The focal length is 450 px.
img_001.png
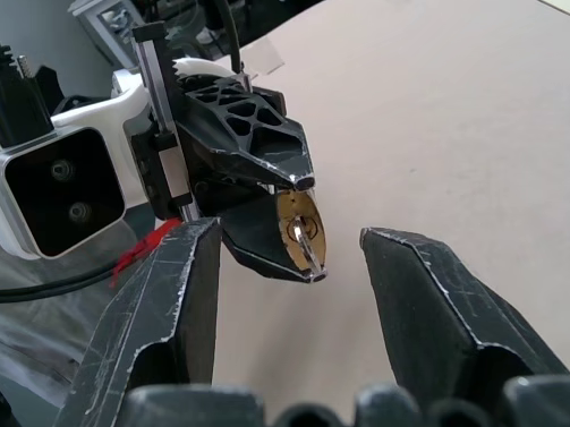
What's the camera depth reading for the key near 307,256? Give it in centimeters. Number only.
10.1
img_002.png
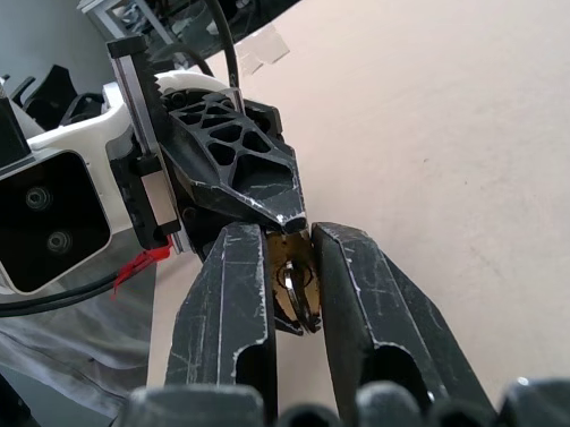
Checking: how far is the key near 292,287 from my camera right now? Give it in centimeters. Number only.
9.5
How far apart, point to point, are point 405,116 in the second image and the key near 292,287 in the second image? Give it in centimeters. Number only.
27.7
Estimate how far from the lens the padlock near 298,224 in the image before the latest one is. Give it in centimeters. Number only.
10.7
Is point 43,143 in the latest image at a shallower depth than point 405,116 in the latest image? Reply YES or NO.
YES
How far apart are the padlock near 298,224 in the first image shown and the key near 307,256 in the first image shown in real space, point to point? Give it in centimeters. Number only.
0.9
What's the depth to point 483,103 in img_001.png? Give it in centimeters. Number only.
33.6
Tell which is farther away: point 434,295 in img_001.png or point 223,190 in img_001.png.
point 223,190 in img_001.png
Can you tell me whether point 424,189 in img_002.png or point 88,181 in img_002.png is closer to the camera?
point 88,181 in img_002.png
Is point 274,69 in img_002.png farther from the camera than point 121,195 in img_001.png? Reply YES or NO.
YES
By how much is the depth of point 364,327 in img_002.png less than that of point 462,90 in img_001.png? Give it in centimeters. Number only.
29.2
